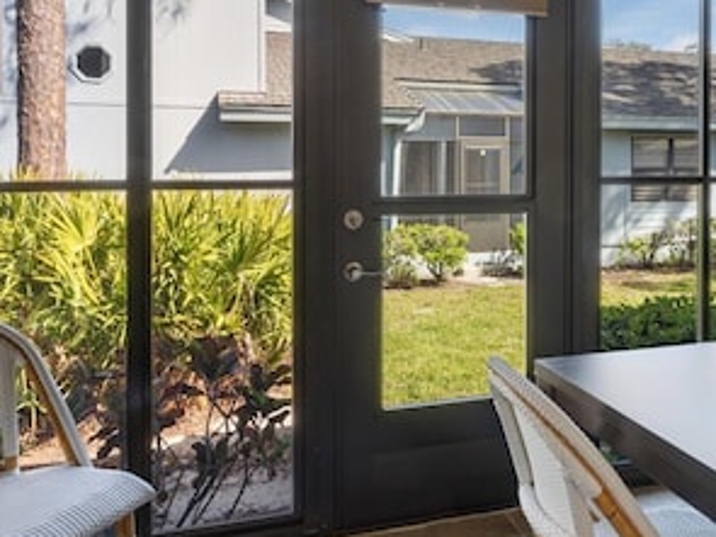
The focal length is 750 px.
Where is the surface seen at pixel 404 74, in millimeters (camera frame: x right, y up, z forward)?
(168, 691, 2609)

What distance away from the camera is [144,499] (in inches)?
82.1

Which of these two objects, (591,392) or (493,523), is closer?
(591,392)

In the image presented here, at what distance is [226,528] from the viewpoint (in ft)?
8.72

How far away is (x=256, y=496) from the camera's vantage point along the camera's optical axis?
2710 millimetres

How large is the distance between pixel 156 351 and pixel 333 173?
808mm

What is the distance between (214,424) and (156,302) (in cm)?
46

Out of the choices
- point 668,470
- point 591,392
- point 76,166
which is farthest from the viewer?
point 76,166

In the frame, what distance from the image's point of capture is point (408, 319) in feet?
8.99

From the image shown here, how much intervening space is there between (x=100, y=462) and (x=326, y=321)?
82cm

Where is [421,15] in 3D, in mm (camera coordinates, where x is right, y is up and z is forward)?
(228, 900, 2591)

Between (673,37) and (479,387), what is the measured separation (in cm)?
157

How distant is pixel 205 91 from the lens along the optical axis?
2.49 meters

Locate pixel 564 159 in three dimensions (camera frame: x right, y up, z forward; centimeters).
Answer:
(78, 41, 274)

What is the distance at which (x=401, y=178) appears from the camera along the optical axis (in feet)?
8.71

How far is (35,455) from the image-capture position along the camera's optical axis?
8.18 ft

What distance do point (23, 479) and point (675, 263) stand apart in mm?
2342

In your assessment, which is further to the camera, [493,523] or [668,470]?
[493,523]

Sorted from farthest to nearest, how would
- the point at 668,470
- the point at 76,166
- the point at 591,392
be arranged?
the point at 76,166
the point at 591,392
the point at 668,470

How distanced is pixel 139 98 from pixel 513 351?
1.58 metres

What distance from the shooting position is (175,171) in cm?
250

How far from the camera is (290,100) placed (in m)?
2.53

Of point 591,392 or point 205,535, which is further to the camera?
point 205,535
